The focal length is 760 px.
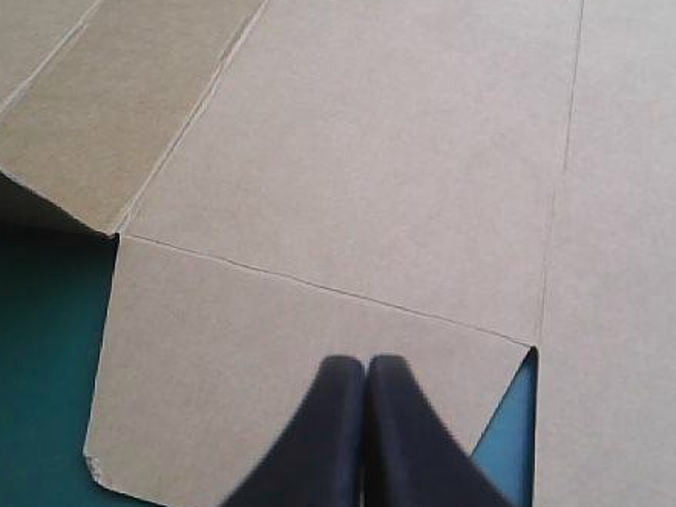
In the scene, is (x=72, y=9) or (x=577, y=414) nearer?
(x=577, y=414)

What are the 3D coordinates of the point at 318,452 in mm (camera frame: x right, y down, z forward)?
(-2, 23, 90)

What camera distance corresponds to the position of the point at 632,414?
0.258 meters

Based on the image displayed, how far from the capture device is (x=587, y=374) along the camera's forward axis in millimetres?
266

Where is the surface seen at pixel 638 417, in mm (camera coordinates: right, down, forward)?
(101, 55, 258)

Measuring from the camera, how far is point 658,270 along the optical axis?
11.53 inches

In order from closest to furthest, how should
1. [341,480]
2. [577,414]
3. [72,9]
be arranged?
[341,480] < [577,414] < [72,9]

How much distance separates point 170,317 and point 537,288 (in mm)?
135

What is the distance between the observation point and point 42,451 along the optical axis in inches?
9.57

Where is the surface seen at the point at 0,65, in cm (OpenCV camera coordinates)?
(-14.8, -8.3, 33.5)

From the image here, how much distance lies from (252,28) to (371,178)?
11.0 cm

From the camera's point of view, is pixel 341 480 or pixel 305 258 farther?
pixel 305 258

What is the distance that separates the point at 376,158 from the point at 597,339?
0.114 meters

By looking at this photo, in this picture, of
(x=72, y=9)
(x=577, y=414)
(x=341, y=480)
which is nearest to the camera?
(x=341, y=480)

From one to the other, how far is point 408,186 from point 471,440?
0.355 feet

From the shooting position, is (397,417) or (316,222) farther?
(316,222)

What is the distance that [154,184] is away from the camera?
304mm

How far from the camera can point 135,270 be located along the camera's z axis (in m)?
0.280

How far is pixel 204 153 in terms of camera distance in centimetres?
31.5

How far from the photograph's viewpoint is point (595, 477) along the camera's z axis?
0.246m

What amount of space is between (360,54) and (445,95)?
4.7 centimetres

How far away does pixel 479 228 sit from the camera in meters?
0.299

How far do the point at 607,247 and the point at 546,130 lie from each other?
0.065 m
